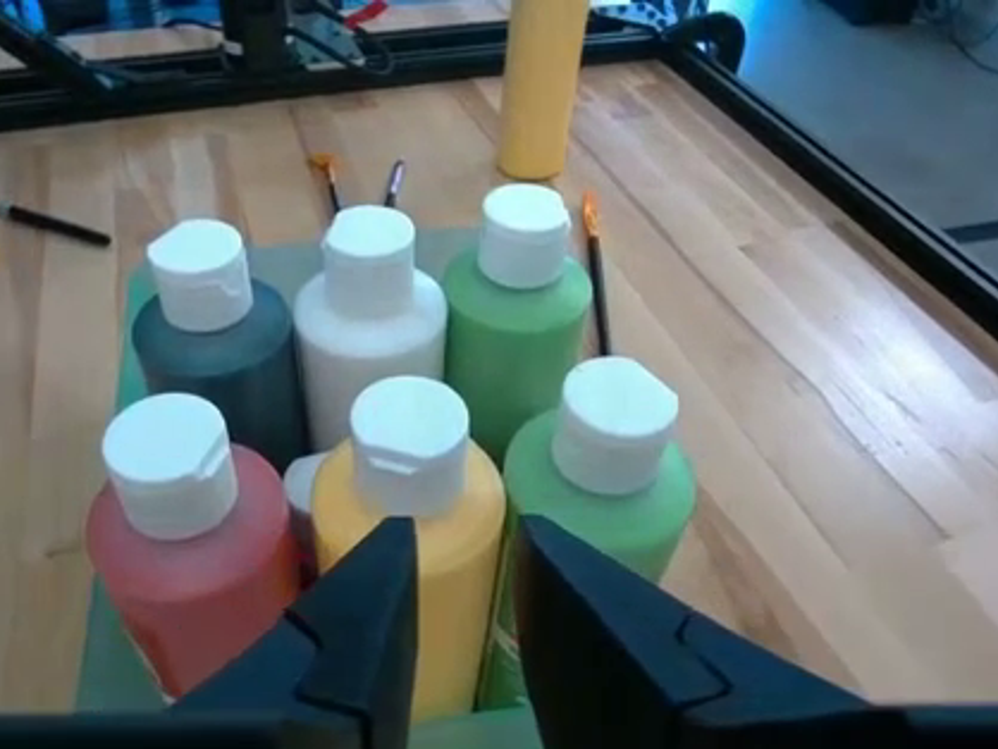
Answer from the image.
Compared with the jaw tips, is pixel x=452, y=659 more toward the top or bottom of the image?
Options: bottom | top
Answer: bottom
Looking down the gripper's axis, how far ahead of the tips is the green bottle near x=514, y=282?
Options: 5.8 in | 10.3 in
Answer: 5.8 in
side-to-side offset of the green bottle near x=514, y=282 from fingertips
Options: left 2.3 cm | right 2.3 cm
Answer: right 2.3 cm
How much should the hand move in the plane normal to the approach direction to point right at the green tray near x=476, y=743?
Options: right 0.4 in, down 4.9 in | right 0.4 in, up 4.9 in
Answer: right 0.4 in, down 4.9 in
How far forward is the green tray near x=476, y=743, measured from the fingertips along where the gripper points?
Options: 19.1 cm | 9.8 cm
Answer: 9.8 cm
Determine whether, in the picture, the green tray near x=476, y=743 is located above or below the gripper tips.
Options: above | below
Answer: below
